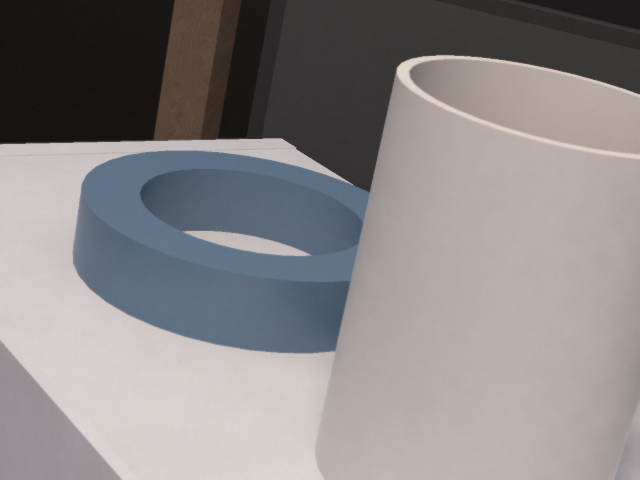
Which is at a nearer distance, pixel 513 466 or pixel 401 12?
pixel 513 466

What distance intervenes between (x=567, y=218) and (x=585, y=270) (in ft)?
0.044

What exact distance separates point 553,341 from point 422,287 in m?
0.032

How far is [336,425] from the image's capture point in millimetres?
331

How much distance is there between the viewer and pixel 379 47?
72.3cm

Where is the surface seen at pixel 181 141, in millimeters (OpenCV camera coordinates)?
(-60, -43, 573)

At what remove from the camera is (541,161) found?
281 millimetres

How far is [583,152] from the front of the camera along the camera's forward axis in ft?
0.918

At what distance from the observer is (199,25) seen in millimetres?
3006

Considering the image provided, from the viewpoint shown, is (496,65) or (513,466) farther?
(496,65)

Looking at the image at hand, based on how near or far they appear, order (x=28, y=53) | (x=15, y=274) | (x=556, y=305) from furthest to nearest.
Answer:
(x=28, y=53)
(x=15, y=274)
(x=556, y=305)

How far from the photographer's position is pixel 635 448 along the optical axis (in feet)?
1.267

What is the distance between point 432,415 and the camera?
307 millimetres

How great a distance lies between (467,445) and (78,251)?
169mm

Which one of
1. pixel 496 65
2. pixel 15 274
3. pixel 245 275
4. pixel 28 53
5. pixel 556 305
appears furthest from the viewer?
pixel 28 53

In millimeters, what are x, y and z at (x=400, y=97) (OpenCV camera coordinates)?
(19, -33, 306)

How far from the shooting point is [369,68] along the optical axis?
28.67 inches

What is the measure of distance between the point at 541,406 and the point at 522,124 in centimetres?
8.7

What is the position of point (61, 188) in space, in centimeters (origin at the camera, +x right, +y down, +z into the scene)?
(-9.6, -1.9, 49.4)

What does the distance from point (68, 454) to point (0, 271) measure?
93 mm

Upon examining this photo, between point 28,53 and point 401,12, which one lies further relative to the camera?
point 28,53

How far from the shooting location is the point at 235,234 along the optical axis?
1.589ft

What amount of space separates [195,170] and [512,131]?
0.205 metres
